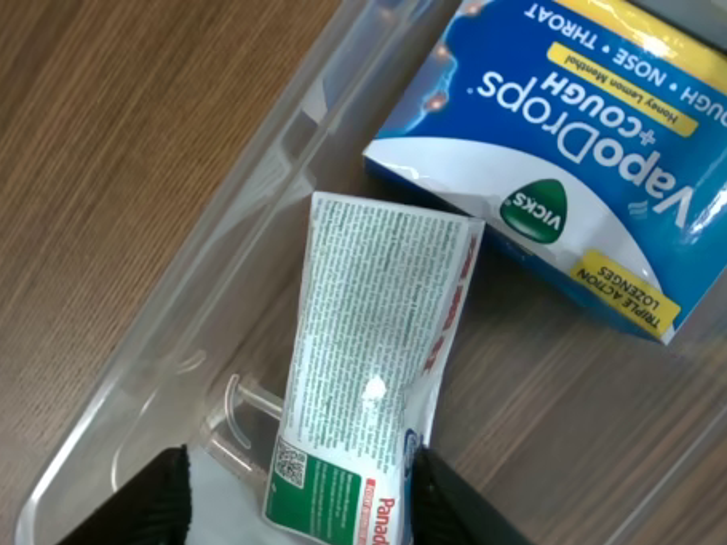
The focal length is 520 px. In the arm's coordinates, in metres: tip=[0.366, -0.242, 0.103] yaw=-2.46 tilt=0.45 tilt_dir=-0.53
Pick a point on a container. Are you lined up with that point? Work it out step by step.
Container: pixel (630, 441)
Spot straight below the gripper: (337, 387)
Offset right in the image ≈ 0.106 m
Offset up in the image ≈ -0.026 m
Image right, in the arm's axes = (cos(yaw), sin(yaw)) = (cos(-2.46), sin(-2.46)) = (-0.777, -0.630)
Image up, in the arm's axes = (-sin(yaw), cos(yaw)) = (0.630, -0.777)
Move = offset right · image right + offset up · image up = 0.106 · (-0.777, -0.630) + (-0.026) · (0.630, -0.777) = (-0.099, -0.047) m
Goal = tip + move = (0.366, -0.242) + (-0.099, -0.047) = (0.267, -0.289) m
Length of the move = √((-0.099)² + (-0.047)²) = 0.110 m
Lined up (within 0.02 m)? 0.110 ≥ 0.02, so no
